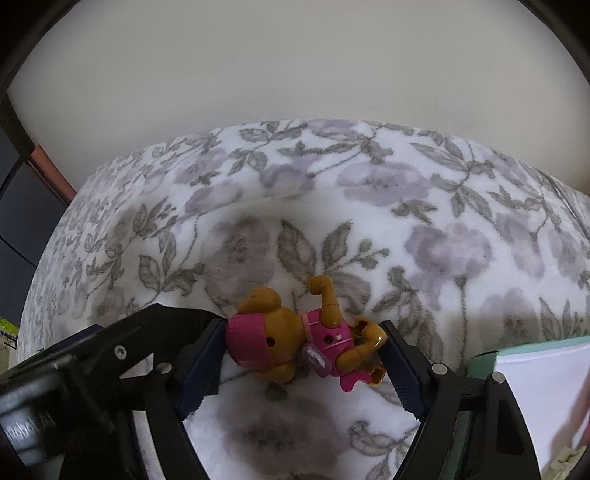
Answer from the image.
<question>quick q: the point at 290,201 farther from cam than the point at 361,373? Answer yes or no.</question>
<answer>Yes</answer>
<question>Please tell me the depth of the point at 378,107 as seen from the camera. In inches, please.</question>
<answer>About 8 inches</answer>
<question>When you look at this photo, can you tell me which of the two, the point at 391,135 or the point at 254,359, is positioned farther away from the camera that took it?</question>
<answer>The point at 391,135</answer>
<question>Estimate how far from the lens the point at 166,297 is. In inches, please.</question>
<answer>About 6 inches</answer>
